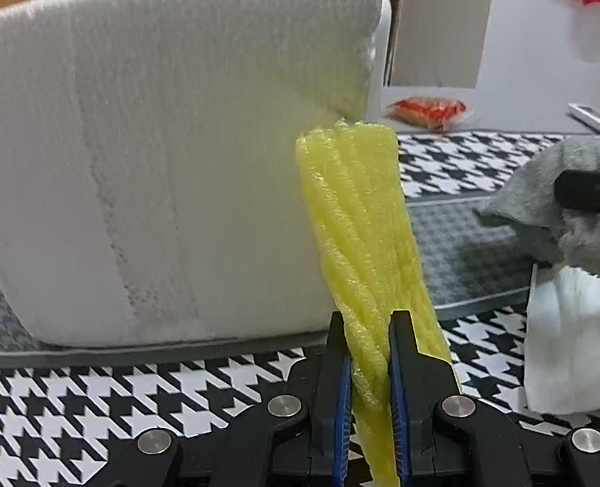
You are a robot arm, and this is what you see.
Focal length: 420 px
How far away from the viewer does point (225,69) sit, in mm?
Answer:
I'd estimate 127 millimetres.
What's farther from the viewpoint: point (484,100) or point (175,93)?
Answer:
Point (484,100) is the more distant one.
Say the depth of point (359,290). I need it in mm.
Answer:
About 98 millimetres from the camera.
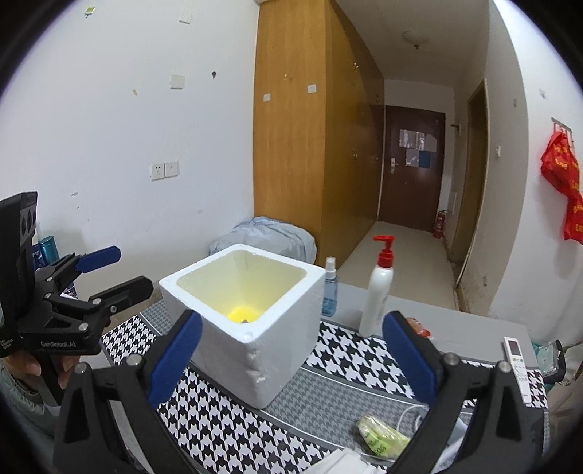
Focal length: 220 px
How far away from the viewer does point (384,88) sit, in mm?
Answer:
I'd estimate 2800 millimetres.
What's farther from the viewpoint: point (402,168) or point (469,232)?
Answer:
Point (402,168) is the more distant one.
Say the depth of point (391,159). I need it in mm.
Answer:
About 3241 millimetres from the camera.
